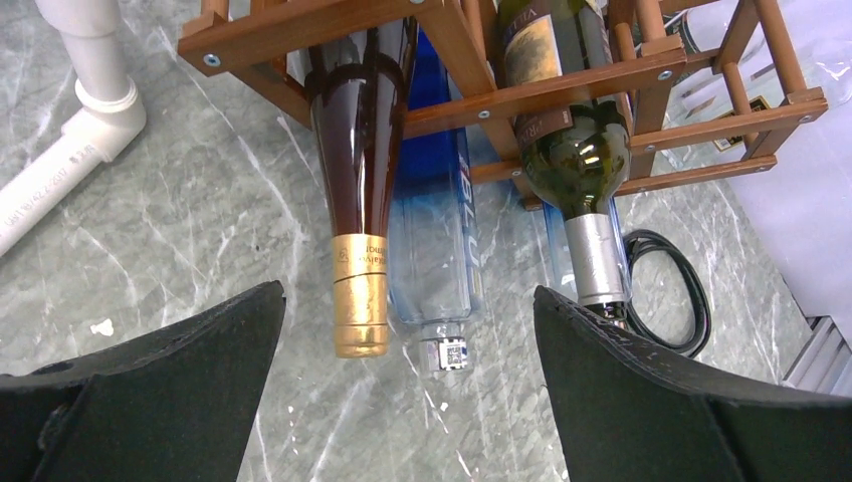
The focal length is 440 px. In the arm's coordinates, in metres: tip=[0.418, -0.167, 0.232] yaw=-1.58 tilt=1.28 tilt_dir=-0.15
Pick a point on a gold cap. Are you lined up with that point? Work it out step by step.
Gold cap: at (362, 330)
Going straight down, the gripper lands at: (347, 328)
Offset right in the image ≈ 0.007 m
Offset up in the image ≈ -0.001 m
Image right, in the arm's axes = (cos(yaw), sin(yaw)) = (cos(-1.58), sin(-1.58)) = (-0.009, -1.000)
Image up, in the arm's axes = (-sin(yaw), cos(yaw)) = (1.000, -0.009)
Move = offset right × image right + offset up × image up = 0.007 × (-0.009, -1.000) + (-0.001) × (1.000, -0.009) = (-0.001, -0.007) m
New position = tip + move = (0.418, -0.167) + (-0.001, -0.007) = (0.417, -0.174) m
Distance to move = √((-0.001)² + (-0.007)²) = 0.007 m
Lined up (within 0.02 m)? 0.007 < 0.02, so yes
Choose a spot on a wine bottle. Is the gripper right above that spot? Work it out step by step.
Wine bottle: at (359, 65)
Going straight down, the gripper lands at: (347, 328)
Offset right in the image ≈ -0.012 m (measured parallel to the ground, though from here the point appears right of the landing spot)
Offset up in the image ≈ 0.137 m
Image right, in the arm's axes = (cos(yaw), sin(yaw)) = (cos(-1.58), sin(-1.58)) = (-0.009, -1.000)
Image up, in the arm's axes = (-sin(yaw), cos(yaw)) = (1.000, -0.009)
Move = offset right × image right + offset up × image up = -0.012 × (-0.009, -1.000) + 0.137 × (1.000, -0.009) = (0.137, 0.011) m
New position = tip + move = (0.418, -0.167) + (0.137, 0.011) = (0.555, -0.156) m
Distance to move = √(0.137² + 0.011²) = 0.137 m
Lined up (within 0.02 m)? 0.137 ≥ 0.02, so no
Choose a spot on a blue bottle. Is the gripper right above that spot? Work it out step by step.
Blue bottle: at (433, 263)
Going straight down, the gripper lands at: (347, 328)
Offset right in the image ≈ 0.066 m
Offset up in the image ≈ 0.056 m
Image right, in the arm's axes = (cos(yaw), sin(yaw)) = (cos(-1.58), sin(-1.58)) = (-0.009, -1.000)
Image up, in the arm's axes = (-sin(yaw), cos(yaw)) = (1.000, -0.009)
Move = offset right × image right + offset up × image up = 0.066 × (-0.009, -1.000) + 0.056 × (1.000, -0.009) = (0.055, -0.067) m
New position = tip + move = (0.418, -0.167) + (0.055, -0.067) = (0.473, -0.234) m
Distance to move = √(0.055² + (-0.067)²) = 0.087 m
Lined up (within 0.02 m)? 0.087 ≥ 0.02, so no
